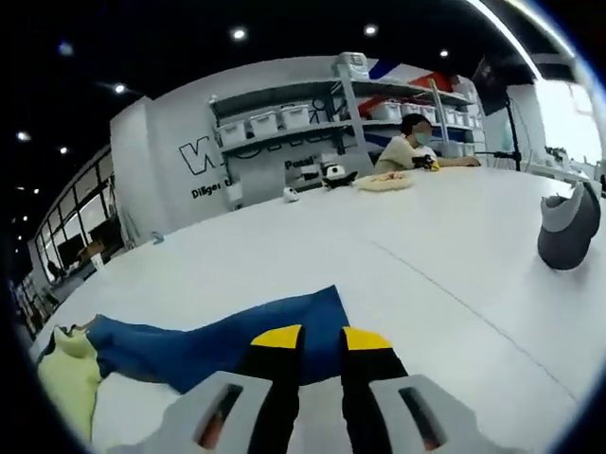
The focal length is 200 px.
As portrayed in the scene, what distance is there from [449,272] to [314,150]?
2628 millimetres

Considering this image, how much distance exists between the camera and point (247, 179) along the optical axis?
1.71 meters

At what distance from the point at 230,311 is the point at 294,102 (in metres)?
2.83

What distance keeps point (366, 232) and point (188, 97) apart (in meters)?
3.01

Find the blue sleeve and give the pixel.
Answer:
(218, 345)

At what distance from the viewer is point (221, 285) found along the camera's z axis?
253mm

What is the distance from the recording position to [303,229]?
40.5cm

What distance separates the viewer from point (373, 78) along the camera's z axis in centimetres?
241.7

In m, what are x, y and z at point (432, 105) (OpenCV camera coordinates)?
(2.082, -2.353, 2.528)

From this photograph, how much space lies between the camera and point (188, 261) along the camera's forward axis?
372 mm

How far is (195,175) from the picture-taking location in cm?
218.6

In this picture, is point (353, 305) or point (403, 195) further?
point (403, 195)

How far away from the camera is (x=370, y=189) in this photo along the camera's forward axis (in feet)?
2.04

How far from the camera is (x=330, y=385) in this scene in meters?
0.10

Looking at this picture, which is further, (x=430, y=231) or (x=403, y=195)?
(x=403, y=195)

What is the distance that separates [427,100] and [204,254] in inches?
154.19

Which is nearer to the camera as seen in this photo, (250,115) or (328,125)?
(328,125)

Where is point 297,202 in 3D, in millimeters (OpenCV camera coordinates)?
(-60, -120, 686)
